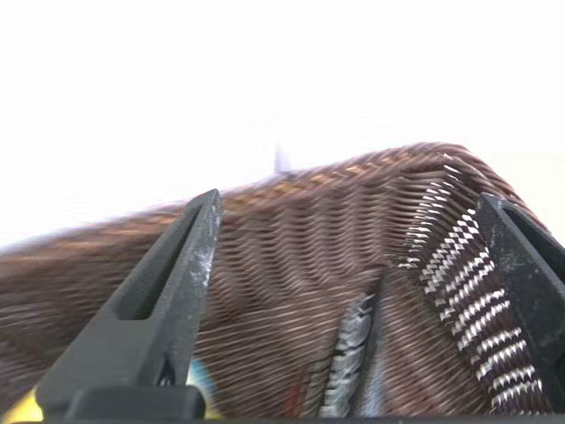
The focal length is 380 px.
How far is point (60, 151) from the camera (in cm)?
15.5
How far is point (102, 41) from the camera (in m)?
0.129
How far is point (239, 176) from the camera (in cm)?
20.9
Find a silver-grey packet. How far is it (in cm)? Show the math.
Position in the image: (352, 348)
Endpoints: (333, 351), (363, 358)
Span in the image = √((363 - 333)² + (358 - 351)²) = 31 px
Physical span ≈ 2.1 cm
Depth = focal length · physical span / span in the image = 380 · 2.1 / 31 = 25.7 cm
